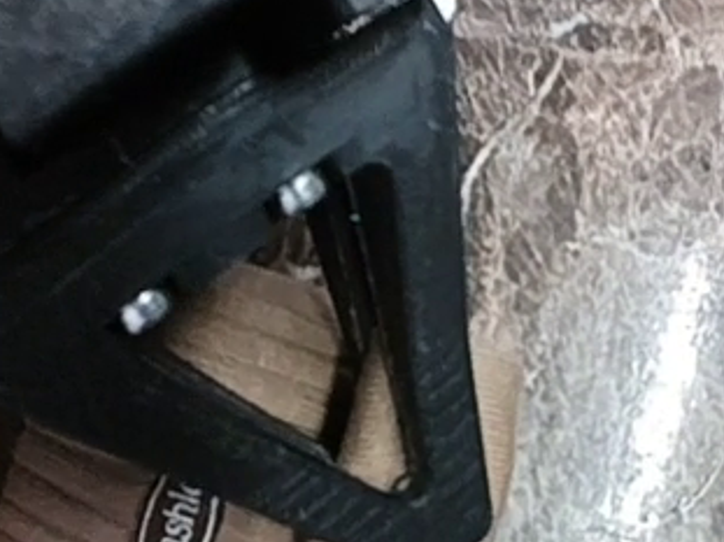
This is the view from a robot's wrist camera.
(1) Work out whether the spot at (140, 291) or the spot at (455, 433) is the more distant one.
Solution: the spot at (455, 433)
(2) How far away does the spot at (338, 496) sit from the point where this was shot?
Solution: 10.6 centimetres
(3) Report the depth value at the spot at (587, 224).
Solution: 15.6 centimetres
